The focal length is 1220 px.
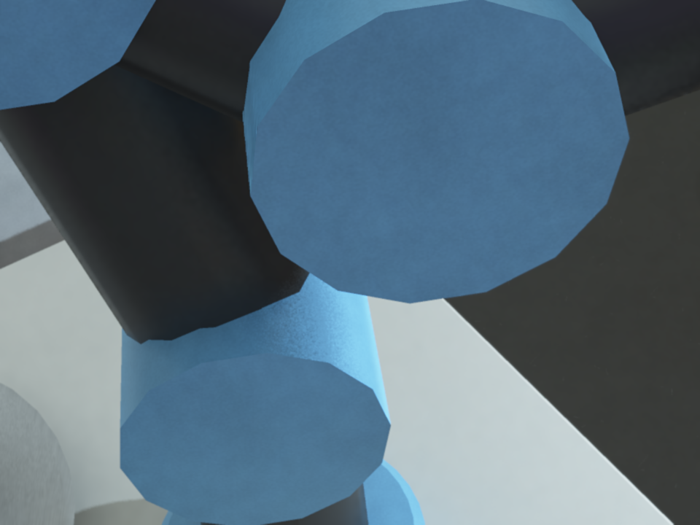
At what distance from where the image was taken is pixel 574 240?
1831 millimetres

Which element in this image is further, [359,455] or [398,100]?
[359,455]

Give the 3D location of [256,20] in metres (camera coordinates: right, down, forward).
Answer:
(-0.018, -0.047, 0.238)

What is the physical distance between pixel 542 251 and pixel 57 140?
11.0cm

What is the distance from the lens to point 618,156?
24.3 centimetres

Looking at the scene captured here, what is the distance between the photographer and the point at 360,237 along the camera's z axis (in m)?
0.249

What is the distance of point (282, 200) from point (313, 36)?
0.115 ft

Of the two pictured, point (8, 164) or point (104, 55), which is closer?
point (104, 55)

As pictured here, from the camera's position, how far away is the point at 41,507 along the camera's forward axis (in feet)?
1.566

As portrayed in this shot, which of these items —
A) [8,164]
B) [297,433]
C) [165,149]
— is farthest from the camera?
[8,164]

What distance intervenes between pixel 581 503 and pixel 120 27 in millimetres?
308

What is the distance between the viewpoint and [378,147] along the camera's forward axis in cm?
23.4

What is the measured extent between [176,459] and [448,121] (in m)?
0.147

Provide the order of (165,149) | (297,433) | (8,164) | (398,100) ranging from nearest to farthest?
(398,100)
(165,149)
(297,433)
(8,164)

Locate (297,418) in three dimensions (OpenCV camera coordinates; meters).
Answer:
(-0.014, 0.042, 0.329)

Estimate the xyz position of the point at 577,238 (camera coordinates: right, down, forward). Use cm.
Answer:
(34.2, -3.6, 183.4)

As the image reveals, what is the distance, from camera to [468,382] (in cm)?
52.7

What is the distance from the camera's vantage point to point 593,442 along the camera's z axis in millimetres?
1559

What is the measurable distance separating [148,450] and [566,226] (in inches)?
5.47

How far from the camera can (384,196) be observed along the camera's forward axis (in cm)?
24.2

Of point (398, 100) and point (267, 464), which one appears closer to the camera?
point (398, 100)

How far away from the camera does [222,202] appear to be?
11.76 inches

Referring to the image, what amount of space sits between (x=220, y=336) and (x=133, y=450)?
43mm
